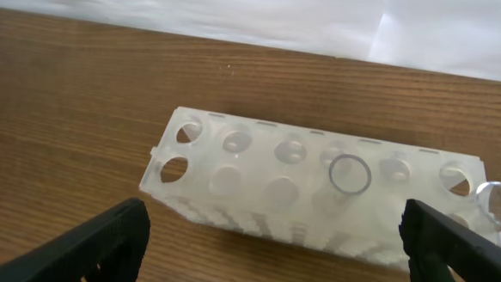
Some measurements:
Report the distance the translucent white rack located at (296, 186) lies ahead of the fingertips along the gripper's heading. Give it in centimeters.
about 4.5 cm
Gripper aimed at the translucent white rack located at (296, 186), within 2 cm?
no
